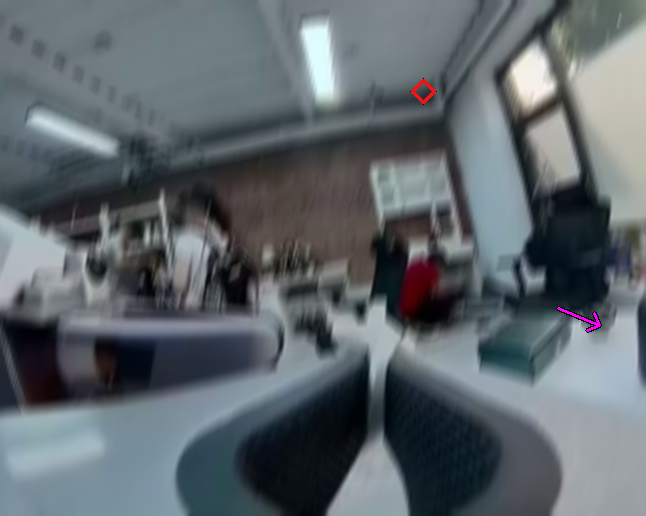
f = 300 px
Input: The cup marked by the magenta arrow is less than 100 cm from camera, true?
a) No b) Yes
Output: b
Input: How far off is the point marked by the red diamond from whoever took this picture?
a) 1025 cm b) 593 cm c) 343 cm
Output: c
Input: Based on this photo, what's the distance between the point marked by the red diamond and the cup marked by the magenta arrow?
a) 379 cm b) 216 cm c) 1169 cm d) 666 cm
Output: a
